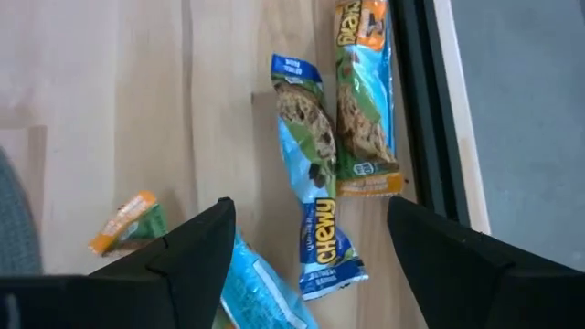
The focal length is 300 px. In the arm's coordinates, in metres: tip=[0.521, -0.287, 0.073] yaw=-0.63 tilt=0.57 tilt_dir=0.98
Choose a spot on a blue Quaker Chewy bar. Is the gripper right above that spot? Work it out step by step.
Blue Quaker Chewy bar: at (332, 264)
Going straight down, the gripper lands at: (313, 215)
Offset right in the picture ≈ 0.010 m
Offset up in the picture ≈ -0.025 m
Picture right, in the arm's axes = (cos(yaw), sin(yaw)) = (cos(-0.63), sin(-0.63)) = (0.808, -0.589)
Picture up, in the arm's axes = (-sin(yaw), cos(yaw)) = (0.589, 0.808)
Move = offset right × picture right + offset up × picture up = 0.010 × (0.808, -0.589) + (-0.025) × (0.589, 0.808) = (-0.007, -0.026) m
New position = tip + move = (0.521, -0.287) + (-0.007, -0.026) = (0.514, -0.313) m
Distance to move = √((-0.007)² + (-0.026)²) = 0.027 m
Lined up (within 0.02 m)? 0.027 ≥ 0.02, so no
